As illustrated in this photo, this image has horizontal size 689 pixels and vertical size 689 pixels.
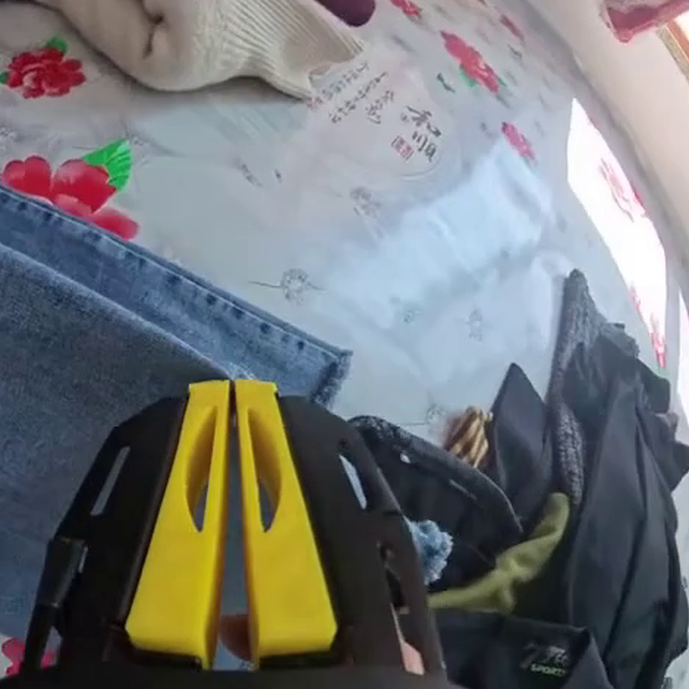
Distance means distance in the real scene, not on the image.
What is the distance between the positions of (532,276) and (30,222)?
0.627m

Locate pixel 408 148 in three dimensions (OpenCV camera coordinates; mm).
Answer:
(93, -250, 519)

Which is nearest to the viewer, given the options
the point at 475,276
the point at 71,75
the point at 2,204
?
the point at 2,204

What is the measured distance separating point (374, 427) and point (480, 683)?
250mm

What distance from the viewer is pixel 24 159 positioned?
26.3cm

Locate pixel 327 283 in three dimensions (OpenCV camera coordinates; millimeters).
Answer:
(-15, -57, 393)

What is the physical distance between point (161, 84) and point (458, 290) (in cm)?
38.2

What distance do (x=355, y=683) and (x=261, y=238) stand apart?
35.9 cm

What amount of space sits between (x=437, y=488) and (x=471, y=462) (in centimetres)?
5.1

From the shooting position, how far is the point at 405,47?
1.993 ft

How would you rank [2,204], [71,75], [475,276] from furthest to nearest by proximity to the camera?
1. [475,276]
2. [71,75]
3. [2,204]

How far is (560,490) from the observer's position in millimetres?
436

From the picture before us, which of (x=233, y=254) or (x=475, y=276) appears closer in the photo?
(x=233, y=254)

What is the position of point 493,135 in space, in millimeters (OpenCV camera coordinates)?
(270, -349, 662)

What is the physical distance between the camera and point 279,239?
14.81 inches

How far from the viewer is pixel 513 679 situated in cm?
28.6

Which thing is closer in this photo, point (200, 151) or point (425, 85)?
point (200, 151)

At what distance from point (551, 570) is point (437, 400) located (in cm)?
21.2

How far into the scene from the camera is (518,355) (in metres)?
0.537

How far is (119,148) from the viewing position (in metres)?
0.312

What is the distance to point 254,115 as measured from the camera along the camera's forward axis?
40.0 cm

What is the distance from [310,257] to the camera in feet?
1.279
